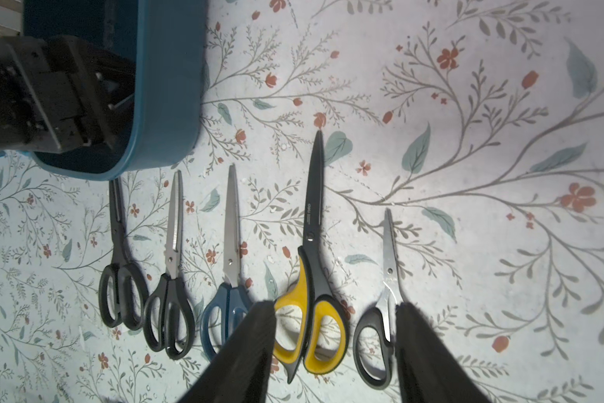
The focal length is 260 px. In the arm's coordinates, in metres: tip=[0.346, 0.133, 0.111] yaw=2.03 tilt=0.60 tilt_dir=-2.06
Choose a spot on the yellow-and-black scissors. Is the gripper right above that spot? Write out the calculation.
Yellow-and-black scissors: pixel (310, 295)
Where the gripper would land: (384, 248)
Error right in the picture ≈ -0.055 m
Error up in the picture ≈ -0.036 m
Picture right, in the arm's axes = (cos(yaw), sin(yaw)) = (cos(2.03), sin(2.03)) = (-0.443, 0.896)
Picture up, in the arm's axes = (-sin(yaw), cos(yaw)) = (-0.896, -0.443)
Move = error right * picture right + error up * picture up = -0.055 * (-0.443, 0.896) + (-0.036) * (-0.896, -0.443) = (0.057, -0.033) m
New position = tip + move = (0.346, 0.133) + (0.057, -0.033) = (0.403, 0.100) m
Length of the move = sqrt(0.057^2 + (-0.033)^2) = 0.066 m
Lined up (within 0.02 m)? 0.066 >= 0.02, so no
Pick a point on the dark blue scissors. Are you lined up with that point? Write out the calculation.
Dark blue scissors: pixel (233, 303)
Where the gripper would land: (384, 248)
Error right in the picture ≈ -0.131 m
Error up in the picture ≈ -0.057 m
Picture right, in the arm's axes = (cos(yaw), sin(yaw)) = (cos(2.03), sin(2.03)) = (-0.443, 0.896)
Picture up, in the arm's axes = (-sin(yaw), cos(yaw)) = (-0.896, -0.443)
Move = error right * picture right + error up * picture up = -0.131 * (-0.443, 0.896) + (-0.057) * (-0.896, -0.443) = (0.109, -0.092) m
New position = tip + move = (0.346, 0.133) + (0.109, -0.092) = (0.455, 0.041) m
Length of the move = sqrt(0.109^2 + (-0.092)^2) = 0.143 m
Lined up (within 0.02 m)? 0.143 >= 0.02, so no
